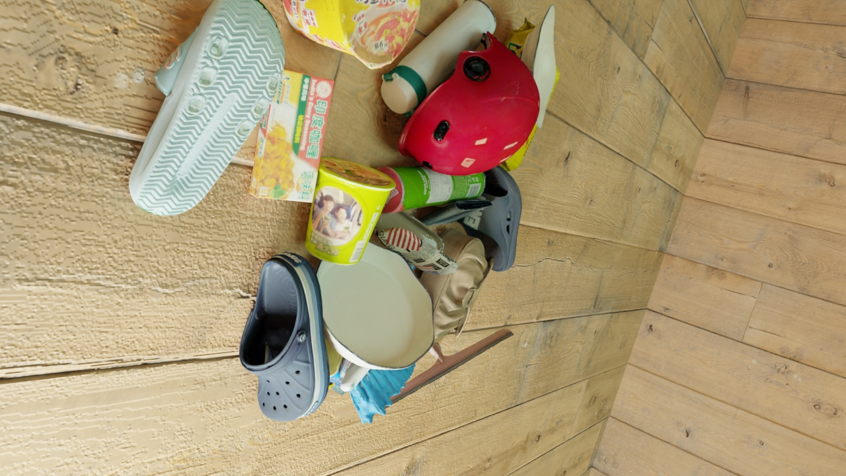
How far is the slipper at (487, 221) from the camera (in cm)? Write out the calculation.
Edges: (505, 170), (492, 270)
Physical span across the view ~ 19.0 cm
Span in pixels = sqrt((505 - 492)**2 + (270 - 170)**2) = 101 px
Focal length ~ 610 px
Distance = focal length * physical span / span in pixels = 610 * 19.0 / 101 = 114.8 cm
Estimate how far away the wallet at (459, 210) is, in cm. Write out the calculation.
Edges: (422, 222), (488, 200)
Physical span across the view ~ 12.2 cm
Span in pixels = sqrt((488 - 422)**2 + (222 - 200)**2) = 70 px
Distance = focal length * physical span / span in pixels = 610 * 12.2 / 70 = 106.3 cm
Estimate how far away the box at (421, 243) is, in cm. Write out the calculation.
Edges: (380, 216), (454, 272)
Physical span across the view ~ 15.0 cm
Span in pixels = sqrt((454 - 380)**2 + (272 - 216)**2) = 93 px
Distance = focal length * physical span / span in pixels = 610 * 15.0 / 93 = 98.4 cm
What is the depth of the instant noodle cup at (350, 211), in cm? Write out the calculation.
Edges: (359, 164), (335, 263)
Physical span across the view ~ 13.9 cm
Span in pixels = sqrt((359 - 335)**2 + (263 - 164)**2) = 102 px
Distance = focal length * physical span / span in pixels = 610 * 13.9 / 102 = 83.1 cm
